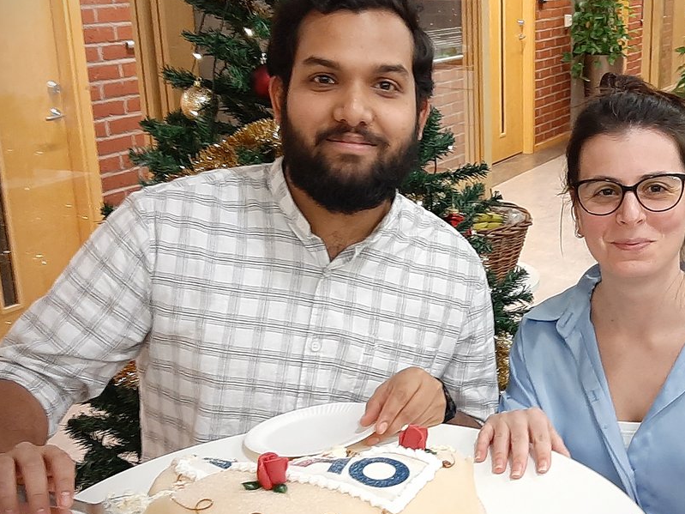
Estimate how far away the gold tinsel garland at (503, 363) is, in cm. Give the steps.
Edge pixels: (503, 335), (503, 391)
True span ~ 13.6 cm
Span in the image = 391 - 335 = 56 px
Focal length ~ 870 px
Distance from the camera = focal length * true span / span in the image = 870 * 13.6 / 56 = 211.3 cm
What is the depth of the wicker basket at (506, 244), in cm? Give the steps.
Edge pixels: (519, 205), (495, 275)
True span ~ 21.4 cm
Span in the image = sqrt((519 - 495)**2 + (275 - 205)**2) = 74 px
Distance from the camera = focal length * true span / span in the image = 870 * 21.4 / 74 = 251.6 cm
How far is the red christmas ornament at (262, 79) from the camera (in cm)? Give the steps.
Edge pixels: (261, 65), (261, 97)
True span ~ 7.1 cm
Span in the image = 97 - 65 = 32 px
Distance from the camera = focal length * true span / span in the image = 870 * 7.1 / 32 = 193.0 cm
